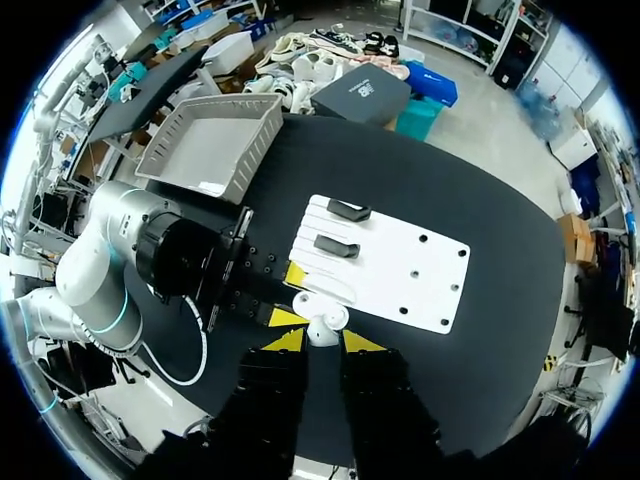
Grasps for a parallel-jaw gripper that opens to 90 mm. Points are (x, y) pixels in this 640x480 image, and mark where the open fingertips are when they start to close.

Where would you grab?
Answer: [[344, 226], [352, 202]]

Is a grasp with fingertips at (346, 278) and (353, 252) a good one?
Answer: No

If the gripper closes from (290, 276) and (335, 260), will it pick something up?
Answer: No

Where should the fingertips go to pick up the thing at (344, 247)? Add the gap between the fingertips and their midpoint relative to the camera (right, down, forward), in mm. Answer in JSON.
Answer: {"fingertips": [[332, 261], [341, 236]], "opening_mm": 42, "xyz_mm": [20, -4, 327]}

